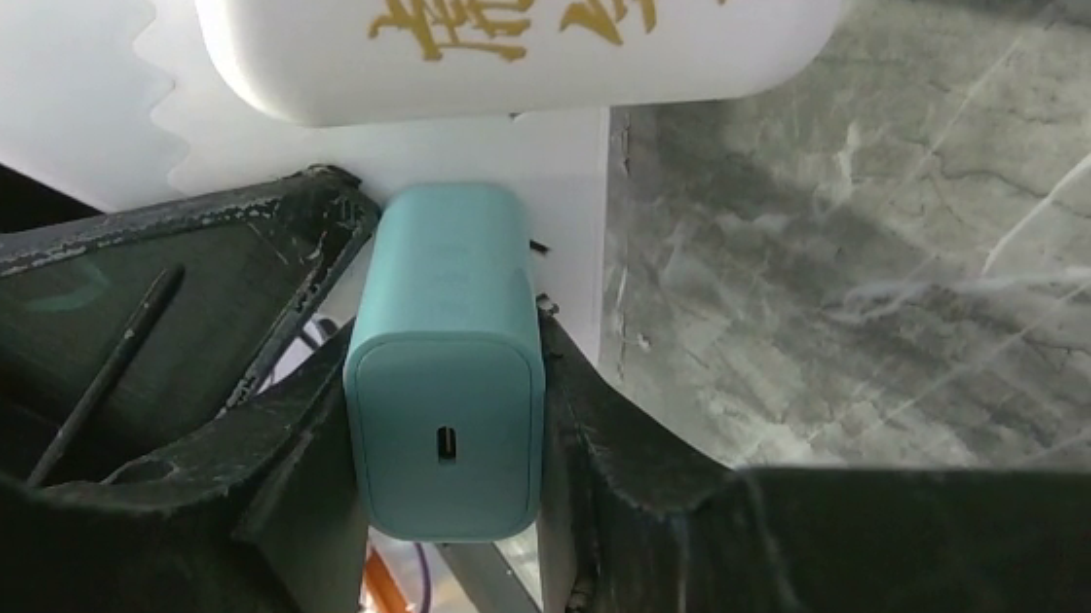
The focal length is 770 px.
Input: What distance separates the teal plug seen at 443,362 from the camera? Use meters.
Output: 0.104
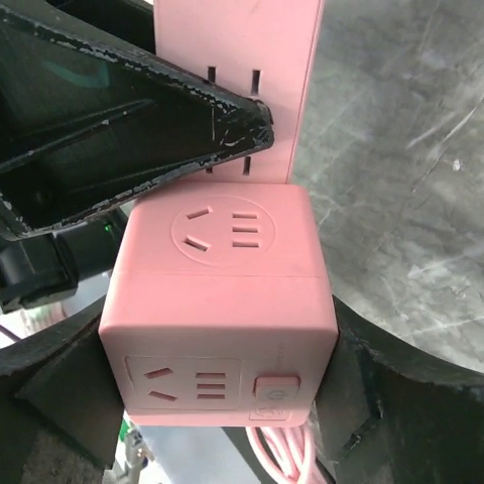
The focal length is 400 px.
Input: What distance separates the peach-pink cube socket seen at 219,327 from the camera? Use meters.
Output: 0.094
